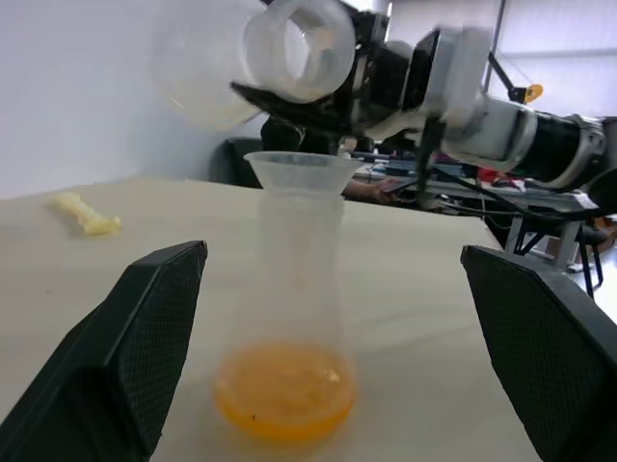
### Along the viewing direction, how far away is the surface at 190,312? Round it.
9 centimeters.

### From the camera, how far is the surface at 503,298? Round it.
8 centimeters.

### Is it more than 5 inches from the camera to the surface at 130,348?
No.

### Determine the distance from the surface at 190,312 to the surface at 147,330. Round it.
2 centimeters.

